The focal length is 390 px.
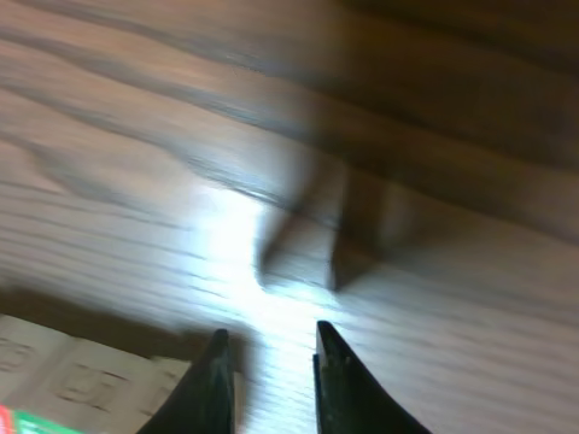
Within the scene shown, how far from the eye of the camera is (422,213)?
0.095m

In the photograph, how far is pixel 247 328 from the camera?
117 millimetres

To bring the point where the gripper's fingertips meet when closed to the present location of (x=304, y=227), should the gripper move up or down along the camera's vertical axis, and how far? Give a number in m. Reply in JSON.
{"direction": "up", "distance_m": 0.032}

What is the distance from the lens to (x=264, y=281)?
0.360 ft

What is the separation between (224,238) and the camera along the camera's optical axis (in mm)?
106

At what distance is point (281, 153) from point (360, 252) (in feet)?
0.106

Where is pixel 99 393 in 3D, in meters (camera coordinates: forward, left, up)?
(0.116, 0.058, -0.054)

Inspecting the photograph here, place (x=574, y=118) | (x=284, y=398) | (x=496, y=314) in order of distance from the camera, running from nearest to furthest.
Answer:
(x=574, y=118) → (x=496, y=314) → (x=284, y=398)

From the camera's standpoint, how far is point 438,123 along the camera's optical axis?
0.284 feet

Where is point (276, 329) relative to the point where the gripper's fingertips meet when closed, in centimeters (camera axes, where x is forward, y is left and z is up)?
(2.1, -0.3, 0.1)

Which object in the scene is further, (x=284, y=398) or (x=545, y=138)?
(x=284, y=398)

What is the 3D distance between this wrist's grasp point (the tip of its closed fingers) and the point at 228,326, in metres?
0.026

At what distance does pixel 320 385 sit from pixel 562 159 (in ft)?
0.230

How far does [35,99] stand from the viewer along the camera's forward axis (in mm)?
98

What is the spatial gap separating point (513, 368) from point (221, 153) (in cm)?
9.6

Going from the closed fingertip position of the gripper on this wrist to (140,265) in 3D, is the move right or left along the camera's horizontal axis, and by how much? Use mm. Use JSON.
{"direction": "left", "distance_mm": 38}

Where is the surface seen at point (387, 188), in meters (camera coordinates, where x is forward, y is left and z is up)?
(0.094, -0.023, 0.007)

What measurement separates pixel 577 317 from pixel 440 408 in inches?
1.74

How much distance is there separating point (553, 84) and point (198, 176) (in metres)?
0.080

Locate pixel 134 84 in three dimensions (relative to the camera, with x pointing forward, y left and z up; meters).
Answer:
(0.093, 0.038, 0.032)

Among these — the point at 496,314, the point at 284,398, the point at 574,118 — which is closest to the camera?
the point at 574,118

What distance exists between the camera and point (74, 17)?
0.089 metres

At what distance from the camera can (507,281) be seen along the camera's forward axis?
0.099 metres

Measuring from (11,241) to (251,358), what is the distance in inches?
3.36

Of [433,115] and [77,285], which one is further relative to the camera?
[77,285]

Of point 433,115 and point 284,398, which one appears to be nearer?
point 433,115

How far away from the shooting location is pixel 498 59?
0.080 meters
